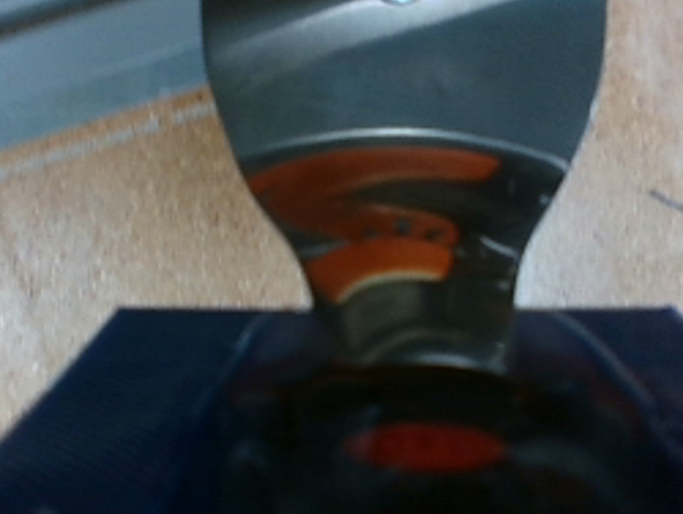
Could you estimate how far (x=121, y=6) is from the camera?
17.5 centimetres

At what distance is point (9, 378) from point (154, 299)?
5.0 centimetres

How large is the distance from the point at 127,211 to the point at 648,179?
0.535 feet

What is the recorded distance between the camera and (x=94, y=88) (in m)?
0.182

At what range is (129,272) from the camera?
0.840ft

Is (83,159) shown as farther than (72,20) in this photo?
Yes

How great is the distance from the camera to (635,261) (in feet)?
0.882

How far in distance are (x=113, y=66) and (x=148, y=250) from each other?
86mm

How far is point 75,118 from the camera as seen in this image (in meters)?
0.185

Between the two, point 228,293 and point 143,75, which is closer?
point 143,75

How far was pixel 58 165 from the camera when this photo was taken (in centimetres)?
25.0

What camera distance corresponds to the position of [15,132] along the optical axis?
0.602ft

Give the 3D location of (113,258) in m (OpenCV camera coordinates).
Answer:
(-0.070, 0.000, 0.255)

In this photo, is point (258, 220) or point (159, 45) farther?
point (258, 220)

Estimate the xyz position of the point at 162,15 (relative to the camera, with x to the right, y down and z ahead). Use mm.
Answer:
(-38, -52, 177)

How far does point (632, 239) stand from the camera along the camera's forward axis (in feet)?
0.879

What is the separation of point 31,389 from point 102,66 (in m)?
0.122

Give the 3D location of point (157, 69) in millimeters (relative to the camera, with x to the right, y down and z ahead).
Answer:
(-41, -41, 182)

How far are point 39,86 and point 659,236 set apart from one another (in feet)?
0.627

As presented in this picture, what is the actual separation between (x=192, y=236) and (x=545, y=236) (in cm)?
11.1

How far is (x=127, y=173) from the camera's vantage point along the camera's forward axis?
252 millimetres
